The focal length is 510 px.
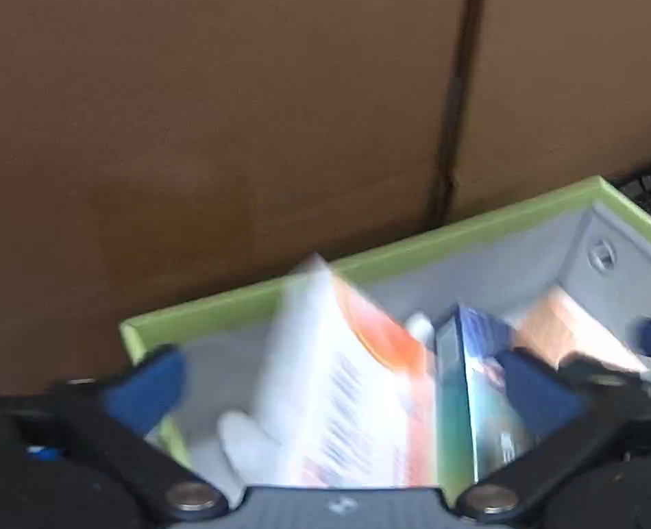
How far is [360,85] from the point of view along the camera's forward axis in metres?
0.227

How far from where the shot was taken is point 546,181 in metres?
0.377

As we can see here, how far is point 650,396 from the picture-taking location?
84mm

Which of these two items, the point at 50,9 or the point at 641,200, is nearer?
the point at 50,9

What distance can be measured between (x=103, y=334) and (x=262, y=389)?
79 millimetres

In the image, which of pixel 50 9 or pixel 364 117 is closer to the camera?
pixel 50 9

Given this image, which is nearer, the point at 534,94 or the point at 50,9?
the point at 50,9

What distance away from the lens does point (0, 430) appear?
7.4 cm

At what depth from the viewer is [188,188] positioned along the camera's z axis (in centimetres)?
20.5

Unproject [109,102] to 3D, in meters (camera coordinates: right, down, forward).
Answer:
(-0.077, -0.056, 0.163)

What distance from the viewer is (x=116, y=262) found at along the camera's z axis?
0.203m

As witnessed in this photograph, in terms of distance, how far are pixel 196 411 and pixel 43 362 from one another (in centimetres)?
7.5

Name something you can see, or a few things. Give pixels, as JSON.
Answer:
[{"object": "tilted orange-white carton", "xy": [340, 399]}]

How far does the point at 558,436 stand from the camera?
0.247ft

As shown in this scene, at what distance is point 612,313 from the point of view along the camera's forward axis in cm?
30.4

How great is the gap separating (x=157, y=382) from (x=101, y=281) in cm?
9.8

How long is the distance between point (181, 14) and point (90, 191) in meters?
0.074

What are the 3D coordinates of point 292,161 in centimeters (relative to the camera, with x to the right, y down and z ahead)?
(-1.5, -4.7, 22.9)
